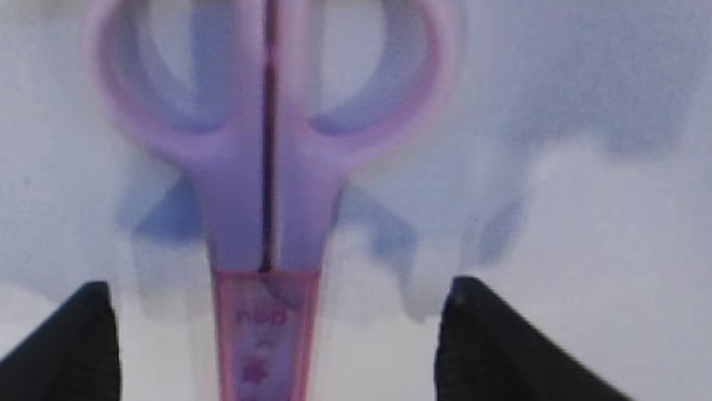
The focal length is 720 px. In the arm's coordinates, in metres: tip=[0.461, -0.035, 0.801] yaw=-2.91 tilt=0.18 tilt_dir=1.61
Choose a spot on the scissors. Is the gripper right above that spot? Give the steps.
Scissors: at (272, 204)
Spot straight below the gripper: (275, 293)
Gap right in the image: about -0.001 m
Gap up in the image: about 0.017 m
Image right, in the arm's axes = (cos(yaw), sin(yaw)) = (cos(-2.91), sin(-2.91)) = (-0.973, -0.230)
Image up, in the arm's axes = (-sin(yaw), cos(yaw)) = (0.230, -0.973)
Move = gap right * image right + gap up * image up = -0.001 * (-0.973, -0.230) + 0.017 * (0.230, -0.973) = (0.005, -0.016) m
New position = tip + move = (0.461, -0.035) + (0.005, -0.016) = (0.466, -0.051) m
Length of the move = sqrt(0.005^2 + (-0.016)^2) = 0.017 m
Lined up (within 0.02 m)? 0.017 < 0.02, so yes
